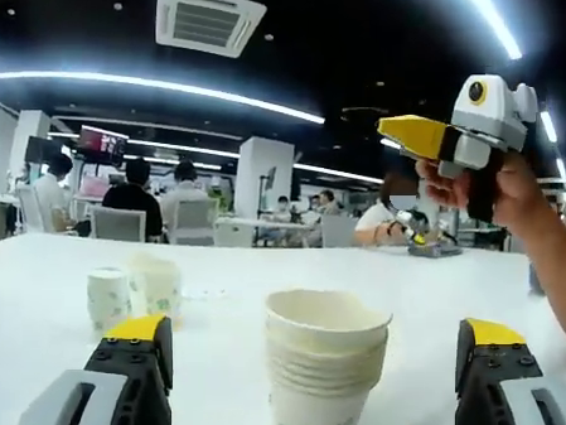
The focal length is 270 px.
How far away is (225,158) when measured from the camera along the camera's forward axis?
584.2cm

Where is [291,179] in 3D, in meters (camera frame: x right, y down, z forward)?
(0.177, -0.676, 5.518)

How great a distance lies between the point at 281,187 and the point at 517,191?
5.26 meters

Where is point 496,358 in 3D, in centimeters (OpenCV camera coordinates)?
(7.0, 5.2, 5.9)

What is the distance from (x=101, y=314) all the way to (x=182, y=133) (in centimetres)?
598.9

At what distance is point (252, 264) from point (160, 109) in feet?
16.33

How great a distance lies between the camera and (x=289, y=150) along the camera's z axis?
554.1cm

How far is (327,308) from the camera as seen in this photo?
162 mm

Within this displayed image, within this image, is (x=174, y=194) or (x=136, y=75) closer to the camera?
(x=174, y=194)

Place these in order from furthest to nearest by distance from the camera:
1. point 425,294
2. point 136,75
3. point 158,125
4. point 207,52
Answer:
1. point 158,125
2. point 136,75
3. point 207,52
4. point 425,294

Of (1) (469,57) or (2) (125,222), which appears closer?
(2) (125,222)

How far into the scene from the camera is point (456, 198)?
241mm

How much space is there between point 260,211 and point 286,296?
4.41 metres

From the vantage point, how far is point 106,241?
0.85 m

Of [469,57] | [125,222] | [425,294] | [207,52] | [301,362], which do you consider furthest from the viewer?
[207,52]

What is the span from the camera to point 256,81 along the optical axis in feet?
10.91

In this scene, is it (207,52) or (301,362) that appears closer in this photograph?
(301,362)

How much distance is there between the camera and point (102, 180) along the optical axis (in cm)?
249.0

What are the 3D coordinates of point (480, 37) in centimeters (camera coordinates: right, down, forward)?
(177.8, -164.5, 156.1)

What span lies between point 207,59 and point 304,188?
3.36m

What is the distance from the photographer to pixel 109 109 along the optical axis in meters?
4.49

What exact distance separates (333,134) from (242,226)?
3.04 metres

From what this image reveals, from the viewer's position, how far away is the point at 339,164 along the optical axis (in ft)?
17.68
